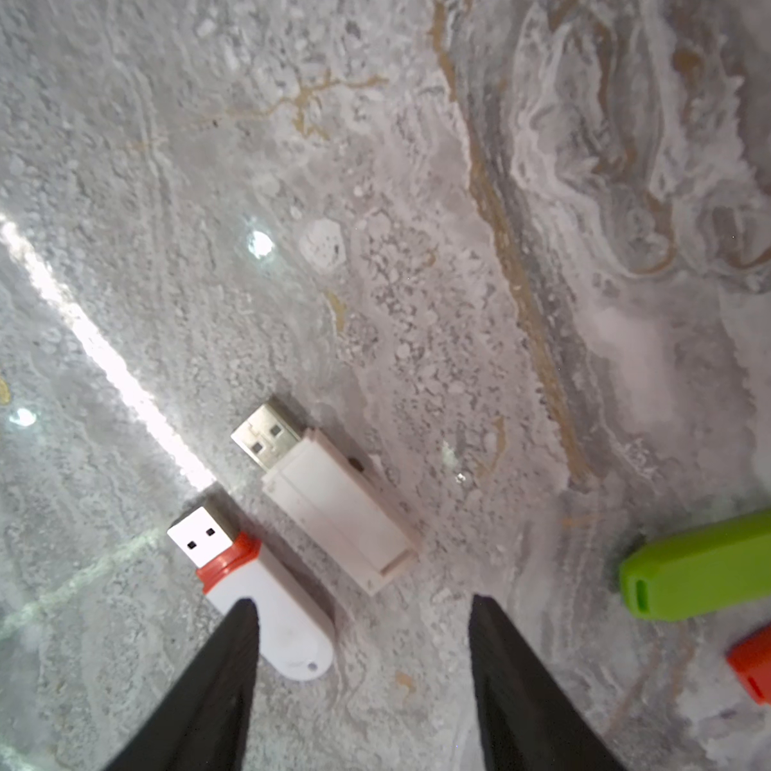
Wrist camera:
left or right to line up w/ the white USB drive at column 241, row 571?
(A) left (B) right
(A)
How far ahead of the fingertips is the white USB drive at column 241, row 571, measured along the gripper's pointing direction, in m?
0.014 m
